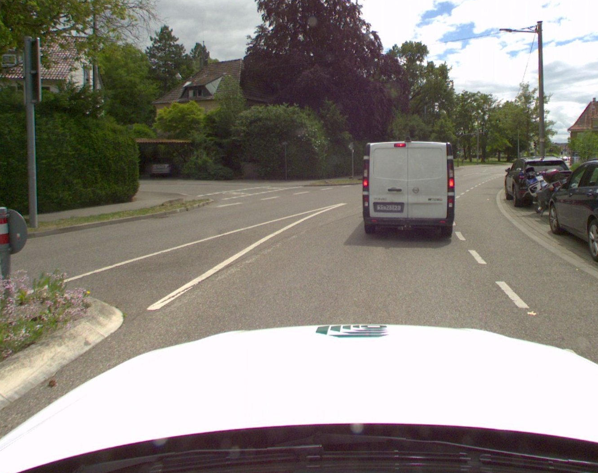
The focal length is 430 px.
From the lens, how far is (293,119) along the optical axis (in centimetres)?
3190

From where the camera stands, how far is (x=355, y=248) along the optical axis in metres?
7.66

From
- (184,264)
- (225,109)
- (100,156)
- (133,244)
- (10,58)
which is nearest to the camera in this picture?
(184,264)

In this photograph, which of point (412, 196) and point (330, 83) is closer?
point (412, 196)

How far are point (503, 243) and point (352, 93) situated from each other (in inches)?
1369

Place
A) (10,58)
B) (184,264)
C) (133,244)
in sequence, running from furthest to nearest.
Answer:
(10,58) > (133,244) > (184,264)

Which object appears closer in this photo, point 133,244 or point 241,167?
point 133,244

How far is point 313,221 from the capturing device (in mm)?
10893

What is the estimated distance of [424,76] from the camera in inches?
2455

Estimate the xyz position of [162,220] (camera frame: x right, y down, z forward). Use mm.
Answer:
(-3769, -511, 12780)

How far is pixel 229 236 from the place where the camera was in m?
9.13

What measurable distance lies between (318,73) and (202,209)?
24.9m

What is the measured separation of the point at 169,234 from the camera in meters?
9.83

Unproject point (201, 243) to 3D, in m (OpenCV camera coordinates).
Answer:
(-1.77, 0.10, 8.44)

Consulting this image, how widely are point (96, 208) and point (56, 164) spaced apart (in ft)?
6.48

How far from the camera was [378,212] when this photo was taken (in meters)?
8.56

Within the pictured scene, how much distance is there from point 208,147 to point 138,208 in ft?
68.9

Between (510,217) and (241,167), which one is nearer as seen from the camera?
(510,217)

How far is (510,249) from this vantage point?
732 cm

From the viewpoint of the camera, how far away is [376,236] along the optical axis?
8.77 m

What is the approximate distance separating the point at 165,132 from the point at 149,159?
254cm

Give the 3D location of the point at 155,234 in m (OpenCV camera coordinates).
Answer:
(-3.04, -0.10, 9.93)

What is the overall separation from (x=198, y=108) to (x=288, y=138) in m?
8.10
